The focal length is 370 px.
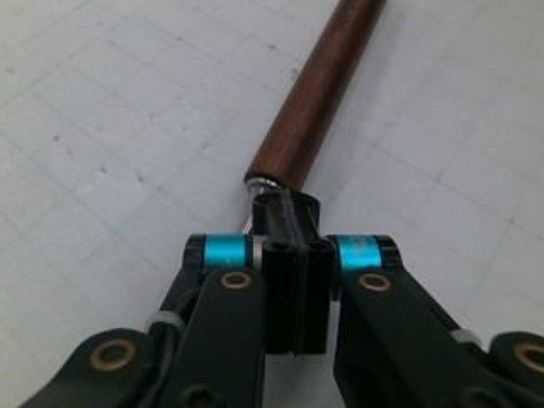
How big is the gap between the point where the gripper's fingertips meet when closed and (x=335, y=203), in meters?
0.022

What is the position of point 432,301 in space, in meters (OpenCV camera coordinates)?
(0.029, 0.018, 0.070)

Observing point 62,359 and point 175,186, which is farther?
point 175,186

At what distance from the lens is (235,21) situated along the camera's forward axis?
6.51 inches

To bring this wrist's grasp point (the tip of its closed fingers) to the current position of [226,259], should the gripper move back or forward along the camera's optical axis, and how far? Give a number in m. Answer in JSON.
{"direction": "back", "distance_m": 0.037}

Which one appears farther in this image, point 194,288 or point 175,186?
point 175,186

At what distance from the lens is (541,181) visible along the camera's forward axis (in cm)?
12.8

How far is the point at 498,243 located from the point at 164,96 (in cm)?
12.7

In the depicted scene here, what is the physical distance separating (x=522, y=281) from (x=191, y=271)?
9.6 cm

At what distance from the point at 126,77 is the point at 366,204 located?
0.108 m

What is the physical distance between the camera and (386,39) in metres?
0.160

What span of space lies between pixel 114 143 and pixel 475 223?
0.125 m

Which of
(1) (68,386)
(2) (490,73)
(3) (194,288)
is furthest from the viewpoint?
(2) (490,73)

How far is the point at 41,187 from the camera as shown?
12.1 cm

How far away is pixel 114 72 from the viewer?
14.9 cm

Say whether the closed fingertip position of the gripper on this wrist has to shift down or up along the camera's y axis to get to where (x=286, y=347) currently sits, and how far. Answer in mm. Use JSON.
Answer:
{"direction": "down", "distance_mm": 23}

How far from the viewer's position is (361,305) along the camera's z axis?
0.063 m

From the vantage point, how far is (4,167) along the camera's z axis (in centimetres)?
12.5

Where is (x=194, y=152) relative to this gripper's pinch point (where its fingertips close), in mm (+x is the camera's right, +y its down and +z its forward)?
(-29, -26, 16)

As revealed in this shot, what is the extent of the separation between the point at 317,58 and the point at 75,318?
11.6cm

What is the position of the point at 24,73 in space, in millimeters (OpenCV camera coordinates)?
(-105, -55, 148)

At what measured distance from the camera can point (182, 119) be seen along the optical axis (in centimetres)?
13.7

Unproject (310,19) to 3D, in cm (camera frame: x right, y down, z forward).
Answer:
(1.7, -8.3, 16.7)

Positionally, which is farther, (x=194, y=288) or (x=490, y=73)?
(x=490, y=73)

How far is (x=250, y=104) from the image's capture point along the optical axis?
14.1 cm

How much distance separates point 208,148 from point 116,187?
3.4cm

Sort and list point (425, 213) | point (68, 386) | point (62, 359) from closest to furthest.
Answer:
point (68, 386)
point (62, 359)
point (425, 213)
